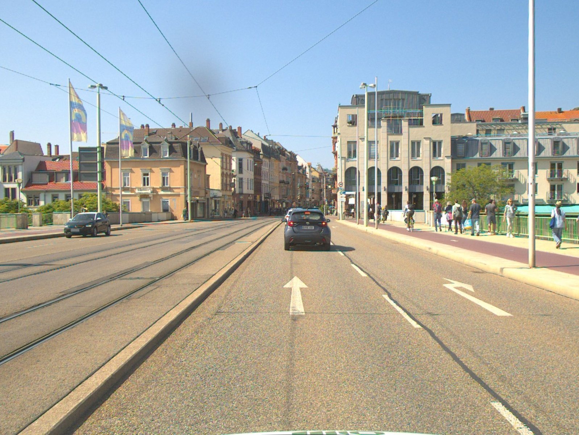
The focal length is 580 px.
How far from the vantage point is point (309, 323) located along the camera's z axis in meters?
7.86

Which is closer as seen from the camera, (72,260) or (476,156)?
(72,260)

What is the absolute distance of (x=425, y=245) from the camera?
22.3 m

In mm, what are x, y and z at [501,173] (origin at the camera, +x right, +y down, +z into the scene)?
(25963, -5098, 70849)

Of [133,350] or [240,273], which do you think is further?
[240,273]

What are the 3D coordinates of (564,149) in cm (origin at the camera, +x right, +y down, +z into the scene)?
(3657, -855, 7649)

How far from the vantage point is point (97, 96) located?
46.0 meters

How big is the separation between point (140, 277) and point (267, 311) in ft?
15.3

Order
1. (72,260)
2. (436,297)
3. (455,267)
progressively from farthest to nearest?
(72,260), (455,267), (436,297)

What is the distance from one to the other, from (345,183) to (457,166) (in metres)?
16.6

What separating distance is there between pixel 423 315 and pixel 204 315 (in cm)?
319

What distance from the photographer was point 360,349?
6406 millimetres

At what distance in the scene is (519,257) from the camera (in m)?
15.9

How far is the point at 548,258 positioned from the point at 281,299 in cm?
905

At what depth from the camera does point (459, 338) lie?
7.01 meters

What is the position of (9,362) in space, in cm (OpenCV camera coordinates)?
(-264, 130, 562)

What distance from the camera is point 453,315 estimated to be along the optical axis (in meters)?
8.46

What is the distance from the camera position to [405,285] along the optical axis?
1182 cm

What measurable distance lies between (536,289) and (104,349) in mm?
8552

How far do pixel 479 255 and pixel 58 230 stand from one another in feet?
112

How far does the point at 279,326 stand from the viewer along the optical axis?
773cm

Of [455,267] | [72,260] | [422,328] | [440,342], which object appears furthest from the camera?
[72,260]
